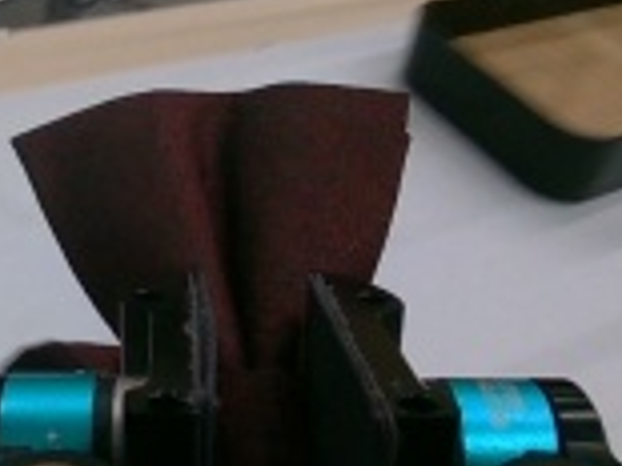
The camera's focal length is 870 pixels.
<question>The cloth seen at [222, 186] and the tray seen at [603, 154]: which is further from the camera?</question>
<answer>the tray</answer>
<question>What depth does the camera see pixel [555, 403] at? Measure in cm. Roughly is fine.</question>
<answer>approx. 8 cm</answer>
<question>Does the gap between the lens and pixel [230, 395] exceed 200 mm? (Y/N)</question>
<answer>N</answer>
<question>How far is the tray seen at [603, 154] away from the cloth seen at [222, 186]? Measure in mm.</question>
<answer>approx. 242 mm</answer>
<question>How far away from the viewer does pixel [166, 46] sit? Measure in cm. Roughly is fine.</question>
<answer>approx. 39 cm</answer>
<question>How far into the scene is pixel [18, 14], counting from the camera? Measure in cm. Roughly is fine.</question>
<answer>approx. 145 cm</answer>
